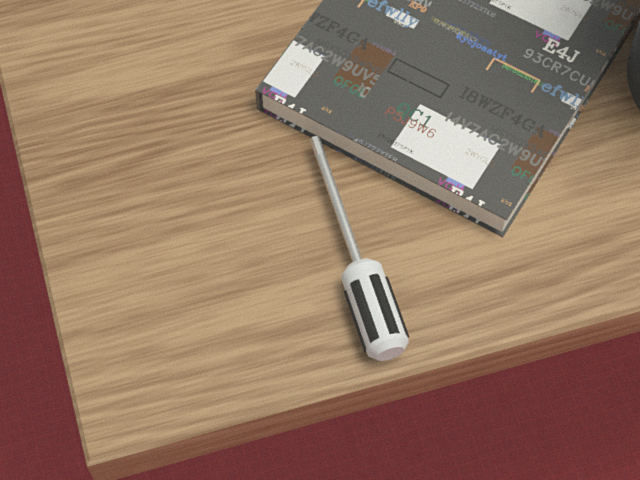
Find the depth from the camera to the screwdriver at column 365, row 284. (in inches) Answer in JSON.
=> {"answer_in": 24.1}
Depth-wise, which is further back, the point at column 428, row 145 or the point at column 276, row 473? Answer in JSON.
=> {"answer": "point at column 276, row 473"}
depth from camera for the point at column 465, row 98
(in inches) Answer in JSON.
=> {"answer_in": 25.8}
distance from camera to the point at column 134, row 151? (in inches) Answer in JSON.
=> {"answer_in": 26.2}
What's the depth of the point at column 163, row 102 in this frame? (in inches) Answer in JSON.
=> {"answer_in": 26.7}
